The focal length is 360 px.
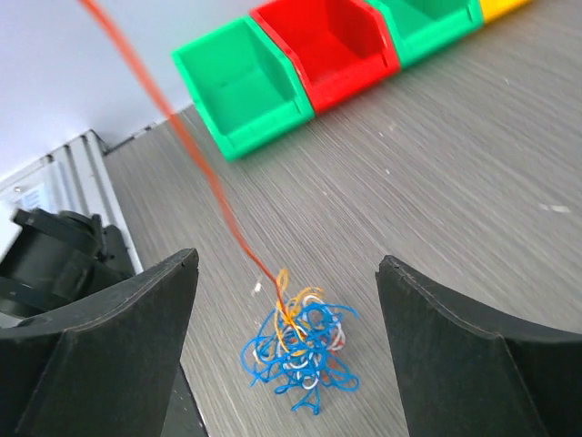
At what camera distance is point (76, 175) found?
51.5 centimetres

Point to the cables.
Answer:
[300,350]

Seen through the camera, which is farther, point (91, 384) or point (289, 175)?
point (289, 175)

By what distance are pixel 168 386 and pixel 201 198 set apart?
337mm

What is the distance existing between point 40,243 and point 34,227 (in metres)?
0.013

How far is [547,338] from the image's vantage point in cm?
6.1

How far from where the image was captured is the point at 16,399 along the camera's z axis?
0.188 feet

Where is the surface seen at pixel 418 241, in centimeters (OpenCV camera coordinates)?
(12.2, 2.3, 34.4)

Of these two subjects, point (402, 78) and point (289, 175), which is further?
point (402, 78)

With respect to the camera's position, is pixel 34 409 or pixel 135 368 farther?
pixel 135 368

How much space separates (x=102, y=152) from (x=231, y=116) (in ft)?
0.712

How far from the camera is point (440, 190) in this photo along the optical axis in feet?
1.200

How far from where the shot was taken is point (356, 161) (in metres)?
0.409

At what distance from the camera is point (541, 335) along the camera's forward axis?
0.065 meters

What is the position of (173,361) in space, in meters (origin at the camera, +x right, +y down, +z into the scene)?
(-0.041, 0.050, 0.122)

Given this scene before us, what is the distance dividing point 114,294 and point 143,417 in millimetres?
36

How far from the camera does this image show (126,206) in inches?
18.15

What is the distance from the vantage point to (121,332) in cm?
8.5
